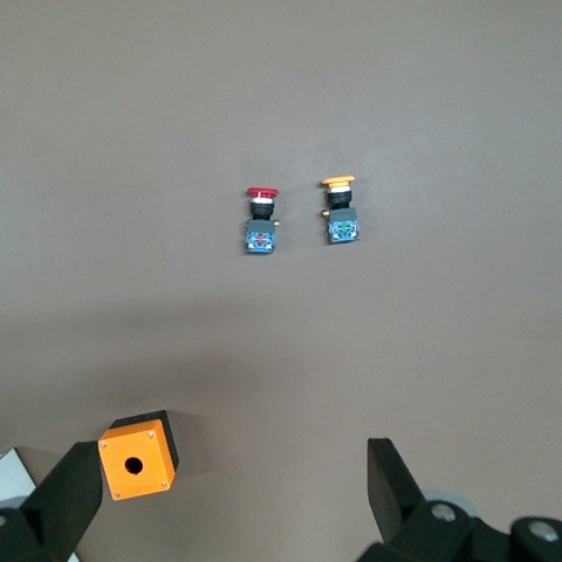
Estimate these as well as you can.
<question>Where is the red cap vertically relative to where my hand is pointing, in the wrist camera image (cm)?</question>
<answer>up by 12.2</answer>
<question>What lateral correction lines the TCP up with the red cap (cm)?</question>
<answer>right by 0.9</answer>
